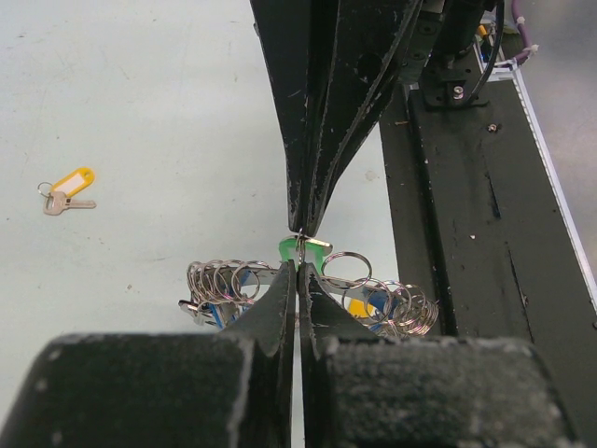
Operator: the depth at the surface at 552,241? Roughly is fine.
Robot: 34 centimetres
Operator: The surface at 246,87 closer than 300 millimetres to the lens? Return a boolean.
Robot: false
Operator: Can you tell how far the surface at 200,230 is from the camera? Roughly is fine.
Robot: 36 centimetres
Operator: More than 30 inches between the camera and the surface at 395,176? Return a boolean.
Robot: false
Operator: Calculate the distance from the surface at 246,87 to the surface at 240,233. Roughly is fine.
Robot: 19 centimetres
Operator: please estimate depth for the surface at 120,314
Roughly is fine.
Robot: 33 centimetres
